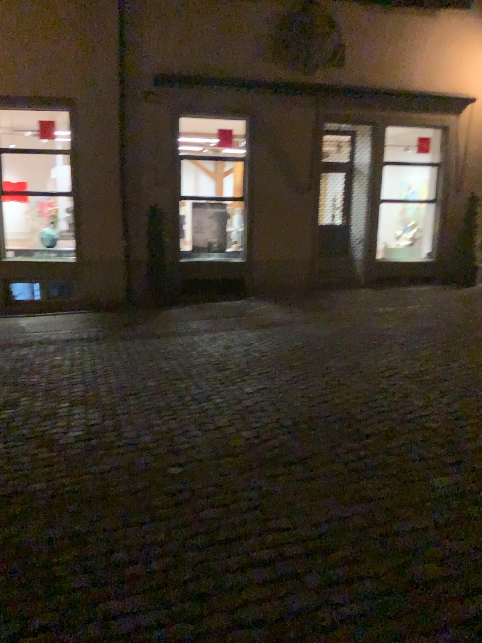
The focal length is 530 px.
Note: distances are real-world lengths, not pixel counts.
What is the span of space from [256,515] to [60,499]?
4.00 feet

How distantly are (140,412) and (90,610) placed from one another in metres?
2.52

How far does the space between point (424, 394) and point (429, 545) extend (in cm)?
250

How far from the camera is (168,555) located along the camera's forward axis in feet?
8.54

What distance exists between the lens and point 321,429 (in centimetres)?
420

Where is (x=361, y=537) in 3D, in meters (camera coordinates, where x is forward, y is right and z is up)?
(2.69, 0.61, -1.13)

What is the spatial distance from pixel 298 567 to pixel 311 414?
2.14 metres

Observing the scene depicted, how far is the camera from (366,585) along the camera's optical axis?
2.33 metres

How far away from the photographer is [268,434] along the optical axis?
4121 millimetres

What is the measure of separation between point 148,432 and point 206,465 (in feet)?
2.69

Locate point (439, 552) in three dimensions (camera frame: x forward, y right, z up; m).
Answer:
(2.54, 0.95, -1.13)

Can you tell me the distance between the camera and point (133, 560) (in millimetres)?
2580

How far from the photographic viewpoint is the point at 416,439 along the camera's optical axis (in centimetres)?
391

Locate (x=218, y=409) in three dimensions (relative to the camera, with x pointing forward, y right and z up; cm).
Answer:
(473, -19, -84)

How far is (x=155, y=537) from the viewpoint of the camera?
2.77 m

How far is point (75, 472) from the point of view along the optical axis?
11.8ft

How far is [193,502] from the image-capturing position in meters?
3.10
